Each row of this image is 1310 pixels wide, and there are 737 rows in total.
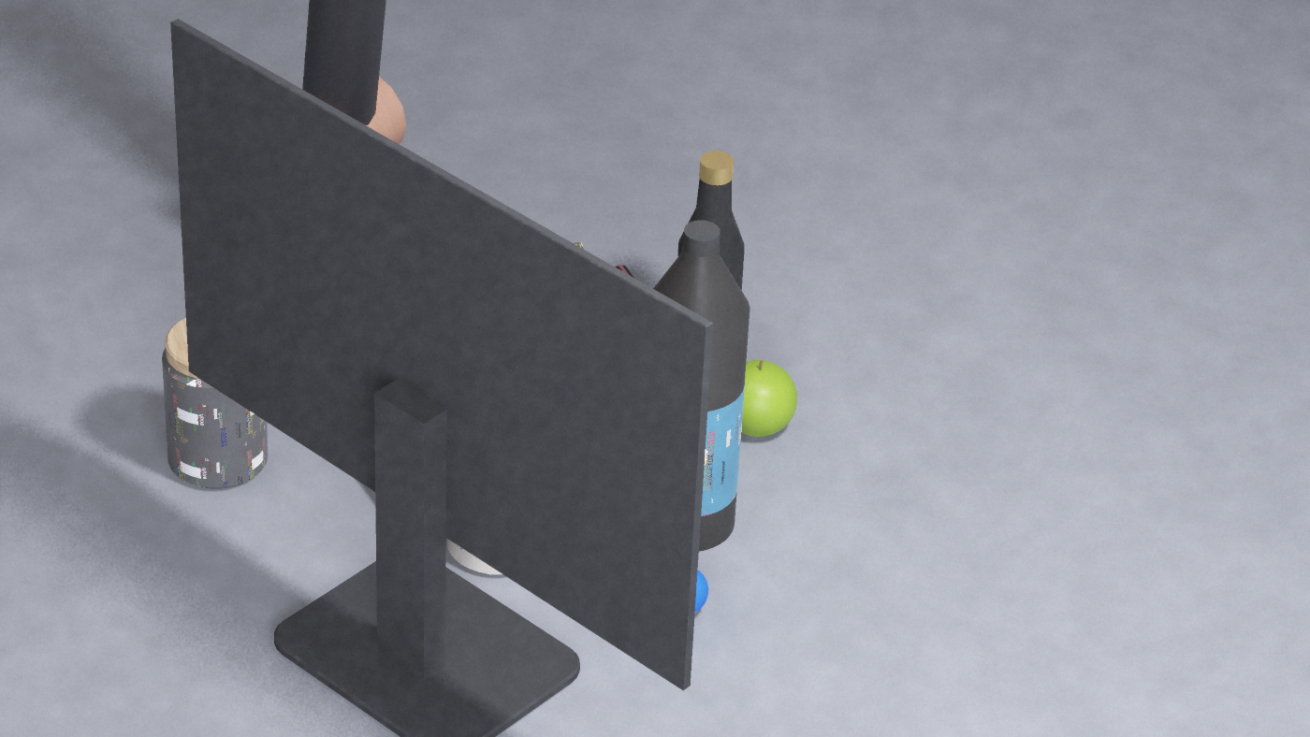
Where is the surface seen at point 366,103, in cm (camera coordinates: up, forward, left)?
(24.0, 313.6, 26.2)

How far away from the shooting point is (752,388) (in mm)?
3093

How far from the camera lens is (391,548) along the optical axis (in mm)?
2790

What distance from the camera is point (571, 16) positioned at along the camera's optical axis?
145.33 inches

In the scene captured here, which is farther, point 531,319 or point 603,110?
point 603,110

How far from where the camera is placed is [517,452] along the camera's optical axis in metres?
2.66

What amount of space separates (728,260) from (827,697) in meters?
0.45

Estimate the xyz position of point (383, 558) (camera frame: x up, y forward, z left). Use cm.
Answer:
(-15.4, 280.6, 22.0)

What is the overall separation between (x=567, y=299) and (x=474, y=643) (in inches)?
18.06

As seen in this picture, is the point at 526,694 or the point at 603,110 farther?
the point at 603,110

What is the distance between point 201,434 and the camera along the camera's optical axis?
300.0cm

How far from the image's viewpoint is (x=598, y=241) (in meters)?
3.37

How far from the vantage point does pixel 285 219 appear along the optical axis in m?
2.73

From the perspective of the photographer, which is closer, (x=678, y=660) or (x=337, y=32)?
(x=678, y=660)

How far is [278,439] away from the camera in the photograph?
10.181ft

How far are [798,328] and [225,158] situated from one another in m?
0.71

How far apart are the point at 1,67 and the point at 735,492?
3.362ft
